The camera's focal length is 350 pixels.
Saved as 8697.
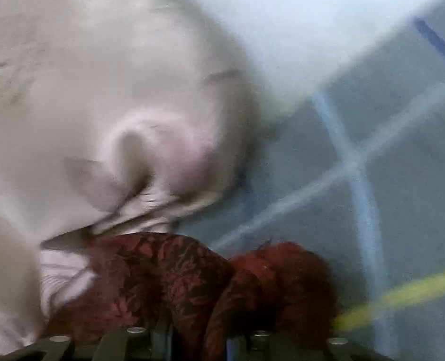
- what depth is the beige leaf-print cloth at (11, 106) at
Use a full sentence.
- Seen from the camera, the beige leaf-print cloth at (11, 106) lies at a depth of 12.9 inches.
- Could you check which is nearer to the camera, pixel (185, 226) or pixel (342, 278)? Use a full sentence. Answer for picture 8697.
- In the comparison between pixel (185, 226) and pixel (342, 278), the closer to the camera is pixel (342, 278).
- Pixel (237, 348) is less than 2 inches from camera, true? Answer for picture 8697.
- no
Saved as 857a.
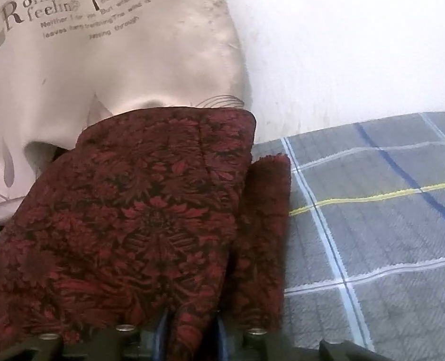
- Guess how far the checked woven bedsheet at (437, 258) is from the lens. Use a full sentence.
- By my estimate, the checked woven bedsheet at (437, 258) is 7.7 inches from the camera.
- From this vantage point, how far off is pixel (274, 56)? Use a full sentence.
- The estimated depth of pixel (274, 56) from the camera is 18.3 inches.
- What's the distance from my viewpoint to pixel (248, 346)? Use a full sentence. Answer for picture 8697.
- The picture puts pixel (248, 346) at a depth of 3.5 inches.
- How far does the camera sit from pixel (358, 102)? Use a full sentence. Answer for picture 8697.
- Along the camera's viewing axis, pixel (358, 102) is 9.4 inches out.
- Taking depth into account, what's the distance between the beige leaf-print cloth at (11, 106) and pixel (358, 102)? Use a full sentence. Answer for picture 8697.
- Pixel (358, 102) lies at a distance from the beige leaf-print cloth at (11, 106) of about 13.2 inches.
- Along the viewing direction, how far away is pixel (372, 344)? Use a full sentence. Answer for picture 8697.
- The distance from the camera to pixel (372, 344) is 5.3 inches.
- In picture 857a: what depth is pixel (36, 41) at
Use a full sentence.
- Along the camera's viewing axis, pixel (36, 41) is 15.5 inches out.
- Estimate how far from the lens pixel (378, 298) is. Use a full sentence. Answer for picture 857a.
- Pixel (378, 298) has a depth from the camera of 7.1 inches.
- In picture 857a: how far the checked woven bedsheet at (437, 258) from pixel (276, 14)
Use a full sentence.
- In the real scene, the checked woven bedsheet at (437, 258) and pixel (276, 14) are separated by 14.9 inches, point to point.
